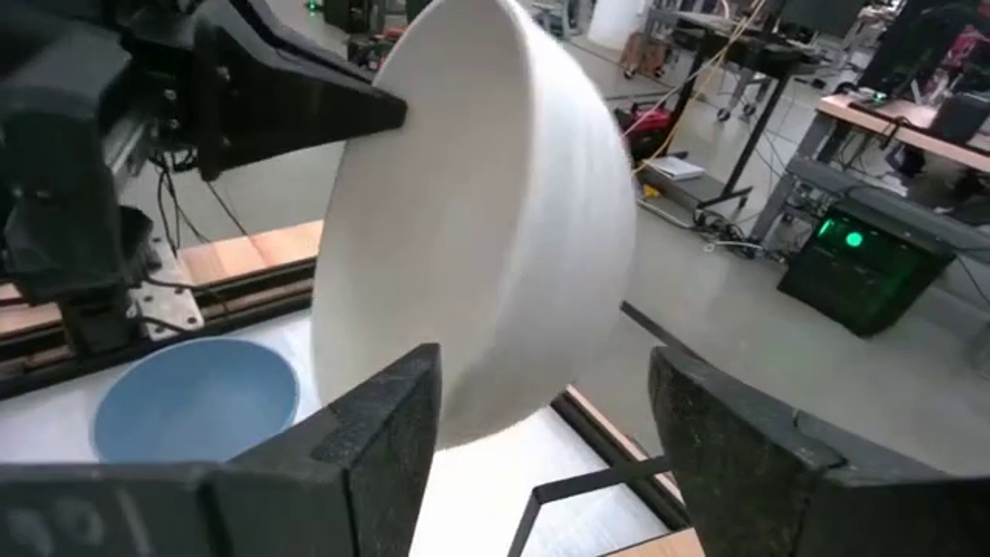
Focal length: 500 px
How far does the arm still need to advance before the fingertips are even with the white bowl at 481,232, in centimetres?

around 10 centimetres

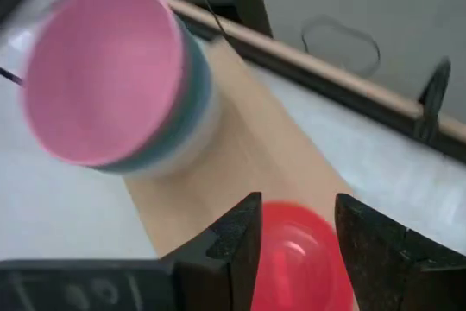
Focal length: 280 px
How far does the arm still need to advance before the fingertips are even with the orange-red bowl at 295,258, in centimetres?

around 11 centimetres

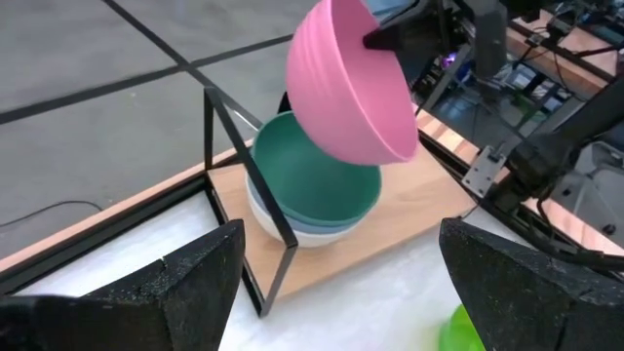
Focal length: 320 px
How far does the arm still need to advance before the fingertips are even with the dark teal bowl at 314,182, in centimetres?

around 24 centimetres

